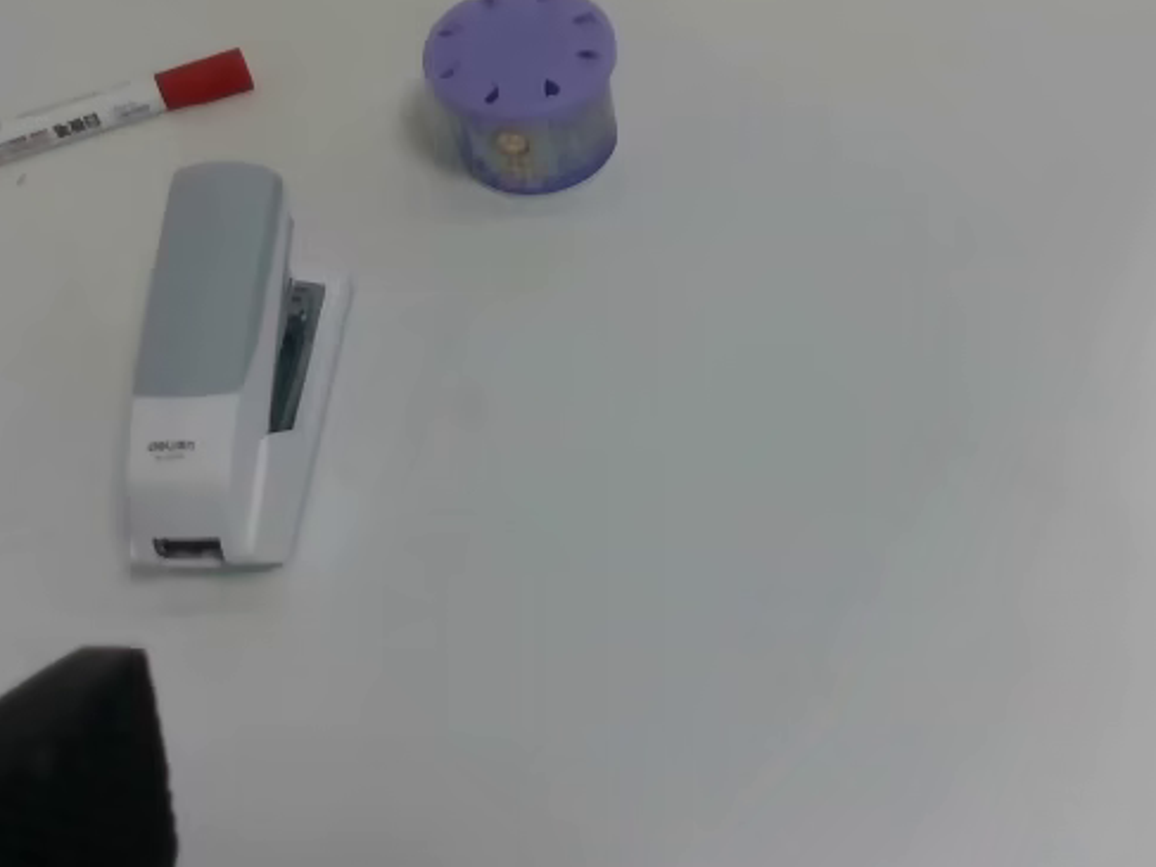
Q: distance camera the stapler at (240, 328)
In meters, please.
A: 0.468 m
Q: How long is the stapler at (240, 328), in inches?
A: 5.3 in
